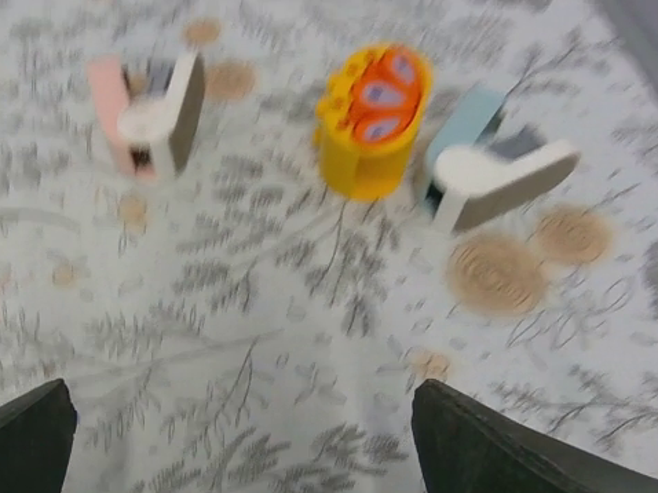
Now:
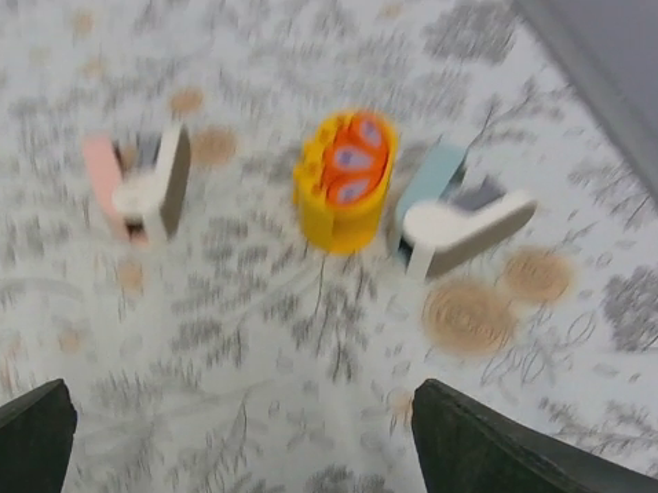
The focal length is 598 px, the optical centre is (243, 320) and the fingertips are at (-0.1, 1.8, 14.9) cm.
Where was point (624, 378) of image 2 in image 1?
out of view
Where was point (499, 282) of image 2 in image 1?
[531, 240]
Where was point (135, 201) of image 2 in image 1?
[143, 129]
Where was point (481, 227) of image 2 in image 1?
[519, 176]
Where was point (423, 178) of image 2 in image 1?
[456, 123]
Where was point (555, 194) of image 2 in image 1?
[597, 151]
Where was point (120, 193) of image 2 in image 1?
[127, 119]
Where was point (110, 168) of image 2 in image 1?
[118, 94]
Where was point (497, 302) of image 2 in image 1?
[529, 261]
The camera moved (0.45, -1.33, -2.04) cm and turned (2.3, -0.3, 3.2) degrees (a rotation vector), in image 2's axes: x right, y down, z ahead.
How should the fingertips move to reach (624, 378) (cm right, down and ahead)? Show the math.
Match in image 1: out of view, so can't triangulate
Depth: about 24.8 cm
Right of the camera: about 16.0 cm
Down from the camera: about 2.4 cm
Offset = (right, down, depth) - fingertips = (16.0, 2.4, 24.8) - (-0.1, 1.8, 14.9) = (16.1, 0.6, 9.9) cm
Between the fingers? no
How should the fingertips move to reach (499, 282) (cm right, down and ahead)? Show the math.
Match in image 1: (531, 240)
Lens distortion: small
With the camera's turn undone = (531, 240) rotated by (-2.3, 0.3, -3.2) degrees = (529, 248)
Parallax in y = 248 - 282 = -34 px
Pixels from centre = 248 - 320 = -72 px
Depth = (focal length * move down - pixels from centre * move ahead) / parallax = (598 * (-1.33) - (-72) * (-2.04)) / (-34) = (-795.34 - 146.88) / (-34) = -942.22 / (-34) = 27.7 cm
Right of the camera = (x - centre x) * depth / focal length = (499 - 243) * 27.7 / 598 = 11.9 cm
Down from the camera = (y - centre y) * depth / focal length = (282 - 320) * 27.7 / 598 = -1.8 cm
Offset = (right, down, depth) - fingertips = (11.9, -1.8, 27.7) - (-0.1, 1.8, 14.9) = (12.0, -3.6, 12.8) cm
Between the fingers? no
